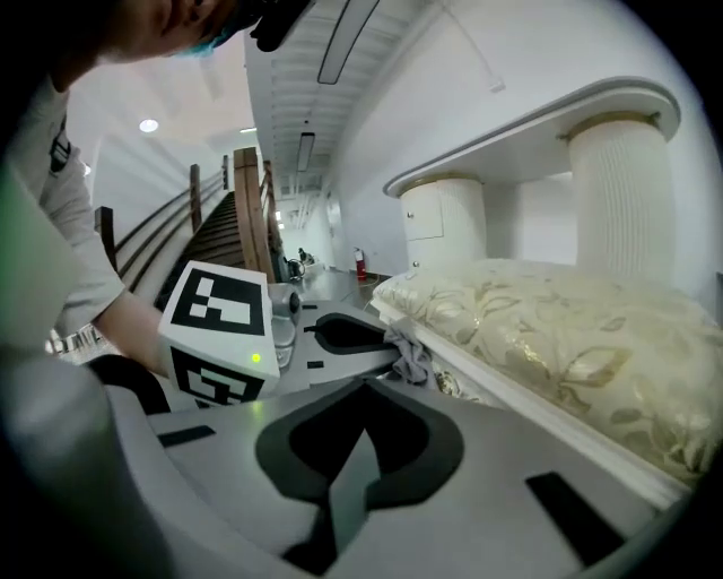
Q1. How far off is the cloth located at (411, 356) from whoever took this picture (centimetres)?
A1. Approximately 14.0 centimetres.

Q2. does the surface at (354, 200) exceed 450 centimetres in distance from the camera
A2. No

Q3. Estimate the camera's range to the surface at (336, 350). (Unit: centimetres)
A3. That's 14.0 centimetres.

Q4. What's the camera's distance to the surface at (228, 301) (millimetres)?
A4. I'd estimate 89 millimetres.

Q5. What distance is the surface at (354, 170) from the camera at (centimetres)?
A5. Roughly 209.2 centimetres from the viewpoint.

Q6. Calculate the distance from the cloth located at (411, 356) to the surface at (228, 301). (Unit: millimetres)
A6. That's roughly 144 millimetres.

